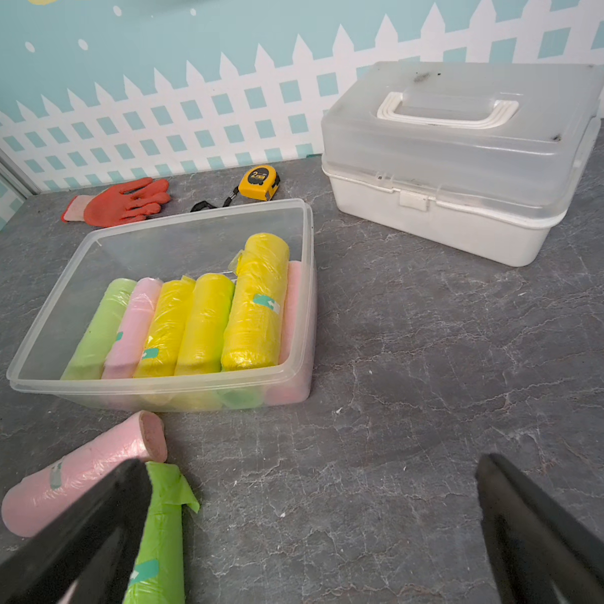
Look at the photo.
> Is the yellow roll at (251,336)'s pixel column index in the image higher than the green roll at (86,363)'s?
yes
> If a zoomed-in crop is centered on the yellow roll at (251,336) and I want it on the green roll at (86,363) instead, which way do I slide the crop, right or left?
left
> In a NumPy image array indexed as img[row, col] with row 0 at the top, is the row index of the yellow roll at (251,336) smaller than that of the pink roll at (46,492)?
yes
